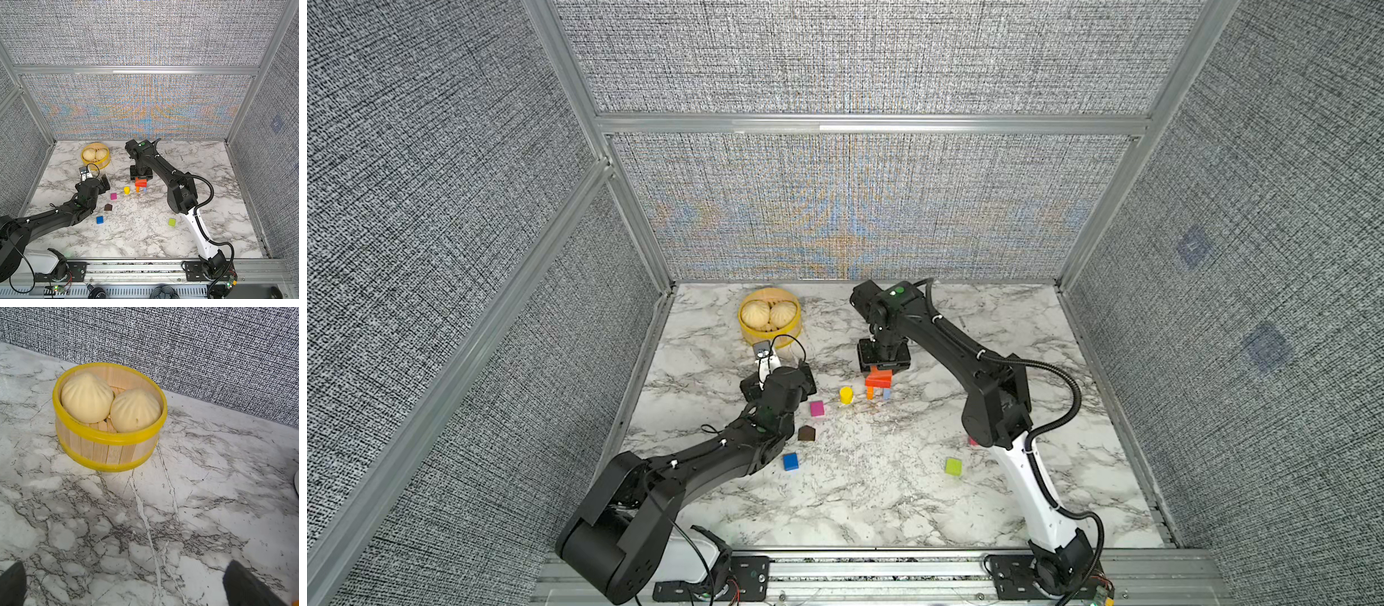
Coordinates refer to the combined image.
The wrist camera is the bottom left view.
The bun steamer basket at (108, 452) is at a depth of 25.4 cm.
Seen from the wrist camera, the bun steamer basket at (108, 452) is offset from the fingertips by 1.7 cm left.
